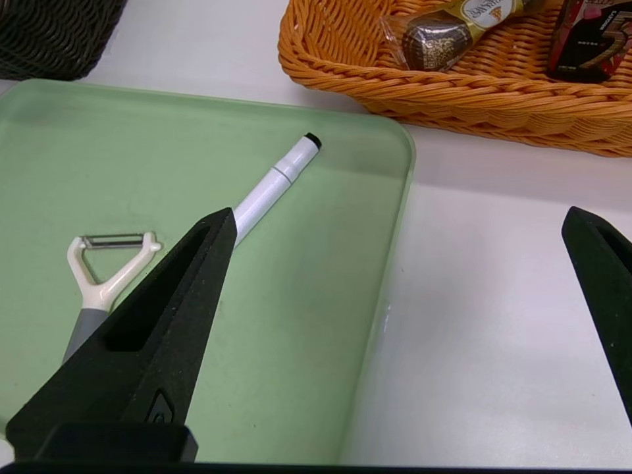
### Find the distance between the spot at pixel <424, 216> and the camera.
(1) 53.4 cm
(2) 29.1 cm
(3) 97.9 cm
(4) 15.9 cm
(2) 29.1 cm

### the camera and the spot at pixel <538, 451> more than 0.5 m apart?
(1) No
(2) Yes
(1) No

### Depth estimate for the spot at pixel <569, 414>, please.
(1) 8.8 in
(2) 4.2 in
(1) 8.8 in

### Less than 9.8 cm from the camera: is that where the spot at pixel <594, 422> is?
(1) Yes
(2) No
(2) No

